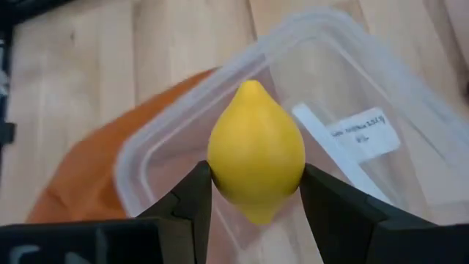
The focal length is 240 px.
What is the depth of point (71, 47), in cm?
29.4
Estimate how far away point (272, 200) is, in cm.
9.8
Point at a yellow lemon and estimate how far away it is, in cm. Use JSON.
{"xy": [256, 152], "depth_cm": 9.1}
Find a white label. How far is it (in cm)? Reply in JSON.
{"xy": [360, 131], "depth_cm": 18.4}
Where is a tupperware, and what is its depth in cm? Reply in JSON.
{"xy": [322, 29], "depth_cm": 21.0}
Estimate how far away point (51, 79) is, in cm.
29.2
